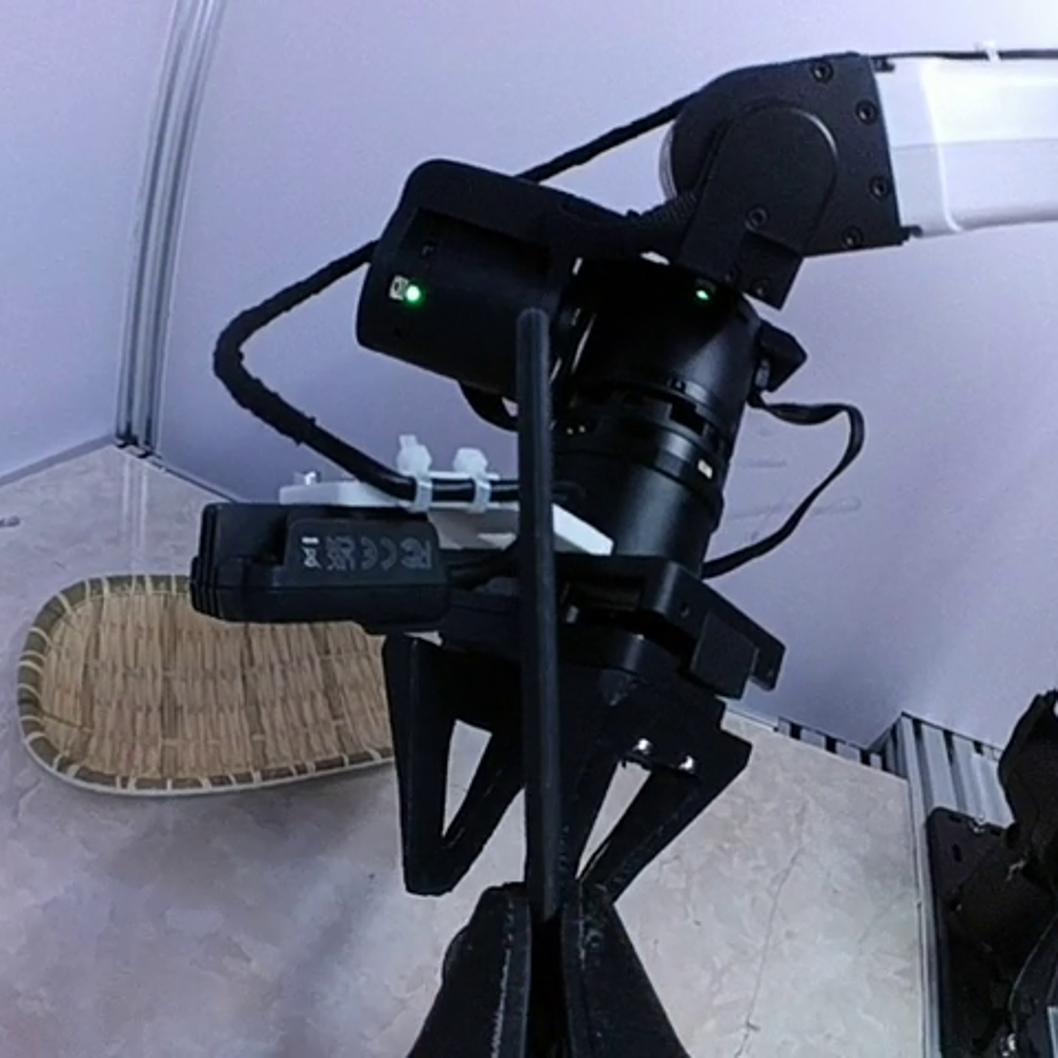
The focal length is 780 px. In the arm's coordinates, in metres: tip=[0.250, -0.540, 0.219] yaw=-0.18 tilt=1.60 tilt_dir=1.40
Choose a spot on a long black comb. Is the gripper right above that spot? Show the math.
Long black comb: pixel (536, 552)
Where the gripper would land: (543, 915)
Gap right in the image ≈ -0.011 m
Gap up in the image ≈ 0.022 m
Image right, in the arm's axes = (cos(yaw), sin(yaw)) = (cos(-0.18), sin(-0.18)) = (0.984, -0.179)
Image up, in the arm's axes = (-sin(yaw), cos(yaw)) = (0.179, 0.984)
Move = gap right · image right + gap up · image up = -0.011 · (0.984, -0.179) + 0.022 · (0.179, 0.984) = (-0.007, 0.024) m
Target = tip + move = (0.250, -0.540) + (-0.007, 0.024) = (0.243, -0.516) m
Length of the move = √((-0.007)² + 0.024²) = 0.025 m
Lined up (within 0.02 m)? 0.025 ≥ 0.02, so no
